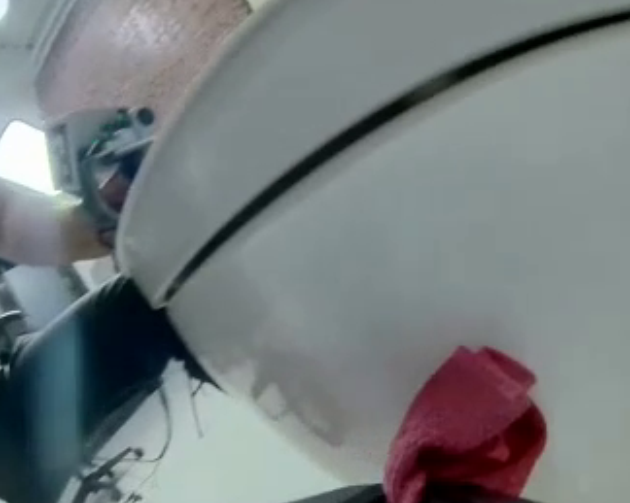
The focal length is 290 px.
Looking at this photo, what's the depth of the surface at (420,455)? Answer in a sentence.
The depth is 7.7 centimetres.
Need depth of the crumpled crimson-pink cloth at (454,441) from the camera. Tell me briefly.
Depth: 7.4 centimetres.
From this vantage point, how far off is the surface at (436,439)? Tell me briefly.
Depth: 7.7 centimetres.
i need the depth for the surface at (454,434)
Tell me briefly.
About 7.6 centimetres from the camera.
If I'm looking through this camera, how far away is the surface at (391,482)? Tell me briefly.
Approximately 7.5 centimetres.
